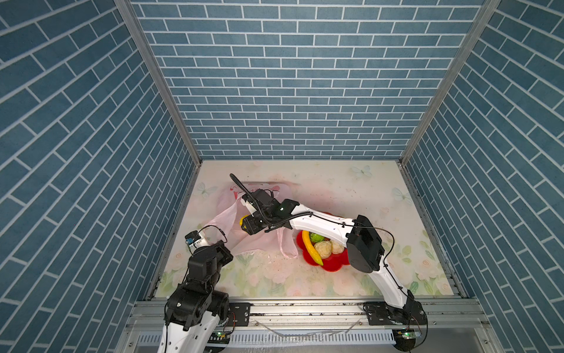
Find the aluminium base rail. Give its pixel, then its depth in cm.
(438, 314), 77.1 cm
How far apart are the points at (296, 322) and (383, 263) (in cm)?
38.5
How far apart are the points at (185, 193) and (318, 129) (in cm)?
77.2
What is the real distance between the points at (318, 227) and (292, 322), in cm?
40.4
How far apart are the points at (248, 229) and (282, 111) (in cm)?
57.9
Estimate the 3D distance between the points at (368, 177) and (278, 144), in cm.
52.1
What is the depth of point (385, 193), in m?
1.100
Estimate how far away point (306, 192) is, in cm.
108.7
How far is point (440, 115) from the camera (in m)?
0.979
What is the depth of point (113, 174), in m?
0.677
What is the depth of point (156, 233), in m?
0.899
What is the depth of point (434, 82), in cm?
93.0
